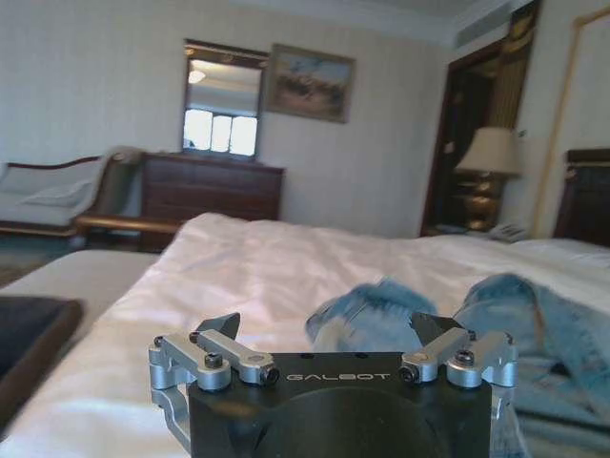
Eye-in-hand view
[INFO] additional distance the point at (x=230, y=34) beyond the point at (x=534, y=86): 0.76 m
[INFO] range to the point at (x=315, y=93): 3.55 m
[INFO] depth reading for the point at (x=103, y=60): 3.17 m
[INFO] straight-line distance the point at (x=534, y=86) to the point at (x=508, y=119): 0.28 m
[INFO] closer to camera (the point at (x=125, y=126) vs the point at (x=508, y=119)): The point at (x=508, y=119)
